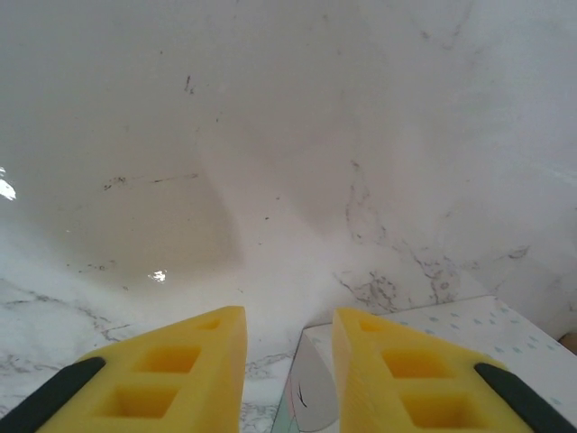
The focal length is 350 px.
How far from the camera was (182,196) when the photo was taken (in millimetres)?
87

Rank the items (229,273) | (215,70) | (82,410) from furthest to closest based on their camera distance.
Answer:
(229,273) > (215,70) > (82,410)

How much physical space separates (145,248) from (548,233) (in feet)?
0.595

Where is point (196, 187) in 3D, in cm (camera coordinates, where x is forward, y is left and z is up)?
(8.8, 2.2, 0.7)

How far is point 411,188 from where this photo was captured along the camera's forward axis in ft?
0.385

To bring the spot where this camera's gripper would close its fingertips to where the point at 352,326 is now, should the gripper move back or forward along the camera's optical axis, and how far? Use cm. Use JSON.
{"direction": "back", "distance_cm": 1.7}

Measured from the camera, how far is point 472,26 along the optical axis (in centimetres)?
9.6

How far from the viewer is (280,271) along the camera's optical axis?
0.113 meters

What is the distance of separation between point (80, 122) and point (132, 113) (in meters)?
0.010

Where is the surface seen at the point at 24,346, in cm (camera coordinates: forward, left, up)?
(9.1, 6.8, -3.4)

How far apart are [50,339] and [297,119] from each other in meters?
0.087

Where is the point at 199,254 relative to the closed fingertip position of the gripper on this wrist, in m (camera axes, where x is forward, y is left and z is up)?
(0.003, 0.025, 0.019)

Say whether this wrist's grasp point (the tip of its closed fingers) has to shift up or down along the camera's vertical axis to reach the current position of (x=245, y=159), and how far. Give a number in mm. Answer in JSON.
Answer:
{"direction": "up", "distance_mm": 44}

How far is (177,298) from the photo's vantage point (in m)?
0.102

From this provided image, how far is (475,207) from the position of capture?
0.136 m

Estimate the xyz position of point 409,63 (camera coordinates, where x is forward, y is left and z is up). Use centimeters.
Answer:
(9.4, -3.3, 4.1)

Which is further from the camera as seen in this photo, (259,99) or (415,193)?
(415,193)

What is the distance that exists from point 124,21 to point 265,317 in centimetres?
9.3

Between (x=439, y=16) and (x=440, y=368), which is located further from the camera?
(x=439, y=16)

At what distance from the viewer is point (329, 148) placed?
0.318 ft

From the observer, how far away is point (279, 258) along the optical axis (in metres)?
0.110

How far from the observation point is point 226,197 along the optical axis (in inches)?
3.64

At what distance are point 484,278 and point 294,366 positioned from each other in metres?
0.100

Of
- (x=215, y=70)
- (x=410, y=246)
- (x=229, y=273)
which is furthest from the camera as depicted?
(x=410, y=246)

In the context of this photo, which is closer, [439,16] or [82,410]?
[82,410]

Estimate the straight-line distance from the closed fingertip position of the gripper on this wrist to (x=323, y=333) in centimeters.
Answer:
4.1

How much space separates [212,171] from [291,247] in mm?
36
